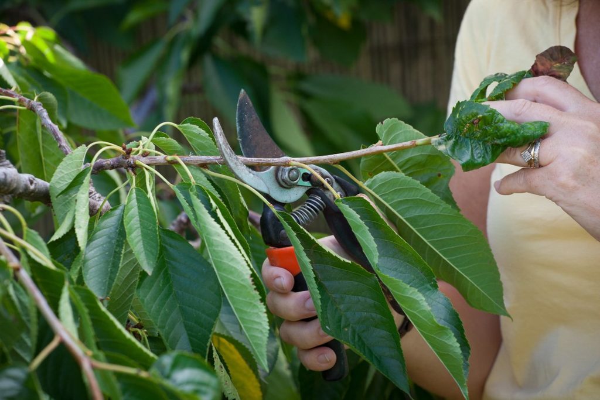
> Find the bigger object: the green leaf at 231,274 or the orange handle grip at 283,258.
The green leaf
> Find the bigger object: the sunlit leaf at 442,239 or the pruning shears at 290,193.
The pruning shears
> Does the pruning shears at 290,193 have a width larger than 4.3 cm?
Yes
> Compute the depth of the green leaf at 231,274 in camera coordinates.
60.2 cm
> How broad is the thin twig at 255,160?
0.5 cm
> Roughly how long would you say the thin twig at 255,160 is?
23.3 cm
